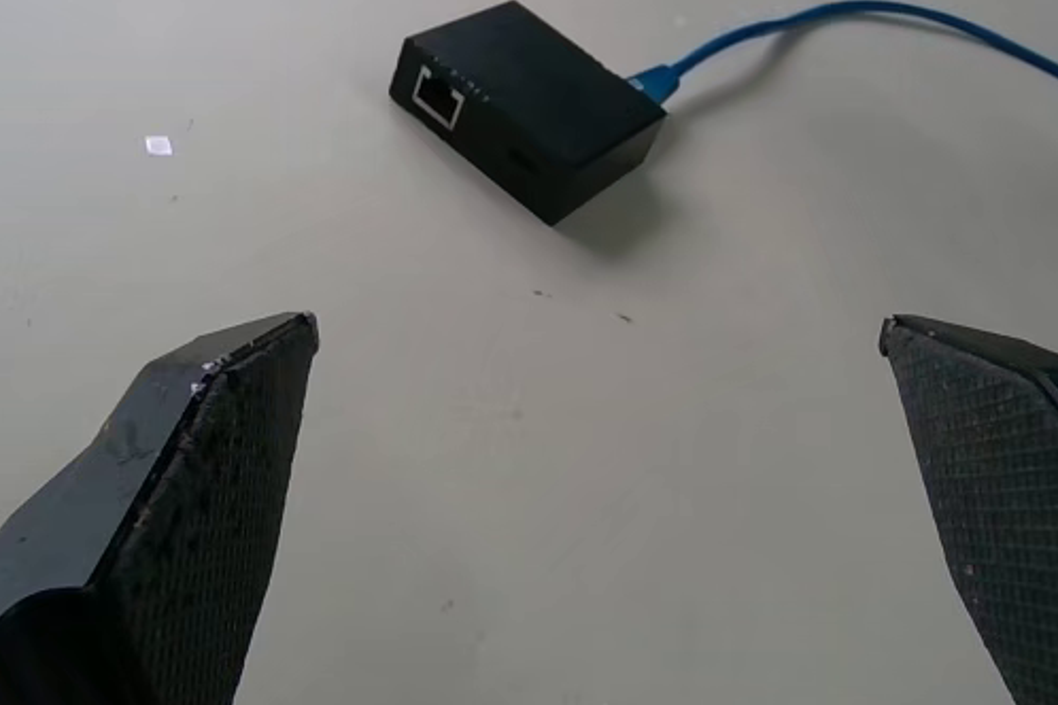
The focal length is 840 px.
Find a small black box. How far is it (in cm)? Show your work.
Position in the image: (498, 83)
Endpoints: (436, 30), (619, 178)
Apparent size = √((619 - 436)² + (178 - 30)²) = 235 px
Physical size ≈ 6.1 cm
Depth = focal length · physical size / apparent size = 840 · 6.1 / 235 = 21.8 cm
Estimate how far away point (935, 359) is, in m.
0.09
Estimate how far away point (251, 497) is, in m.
0.08
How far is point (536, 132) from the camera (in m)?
0.20
